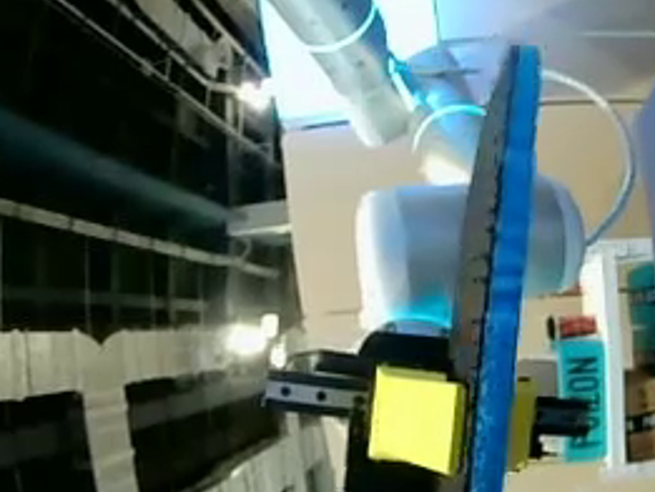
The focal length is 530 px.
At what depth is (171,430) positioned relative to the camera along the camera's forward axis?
5.129 m

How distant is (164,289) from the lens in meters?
5.278

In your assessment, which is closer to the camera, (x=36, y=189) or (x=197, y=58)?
(x=36, y=189)

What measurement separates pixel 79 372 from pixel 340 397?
4.688 m

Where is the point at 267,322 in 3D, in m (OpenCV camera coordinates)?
(-0.793, 0.960, 6.789)

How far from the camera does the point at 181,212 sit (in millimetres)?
5560

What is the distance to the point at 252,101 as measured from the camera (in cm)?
673.3

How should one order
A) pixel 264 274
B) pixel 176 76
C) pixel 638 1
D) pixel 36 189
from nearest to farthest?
pixel 638 1, pixel 36 189, pixel 176 76, pixel 264 274

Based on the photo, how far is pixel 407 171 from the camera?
86.55 inches

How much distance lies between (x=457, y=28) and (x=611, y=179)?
96.0cm

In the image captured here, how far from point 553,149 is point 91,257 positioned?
396.1 cm

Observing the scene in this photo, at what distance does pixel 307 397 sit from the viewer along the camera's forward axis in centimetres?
21.1

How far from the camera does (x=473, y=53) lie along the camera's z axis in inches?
81.16

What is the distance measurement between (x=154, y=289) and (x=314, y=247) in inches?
131.46

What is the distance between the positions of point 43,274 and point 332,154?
302.3cm

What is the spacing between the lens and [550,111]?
202.3 centimetres

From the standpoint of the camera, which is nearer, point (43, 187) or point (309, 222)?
point (309, 222)

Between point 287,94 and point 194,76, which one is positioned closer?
point 287,94

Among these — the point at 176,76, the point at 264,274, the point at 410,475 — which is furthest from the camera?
the point at 264,274

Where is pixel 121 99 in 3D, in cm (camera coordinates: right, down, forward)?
(-205.6, -141.4, 476.7)

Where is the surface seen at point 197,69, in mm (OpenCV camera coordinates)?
(-1565, -1989, 5722)

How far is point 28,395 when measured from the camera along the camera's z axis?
3696 mm

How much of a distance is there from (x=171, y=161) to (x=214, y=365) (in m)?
2.269
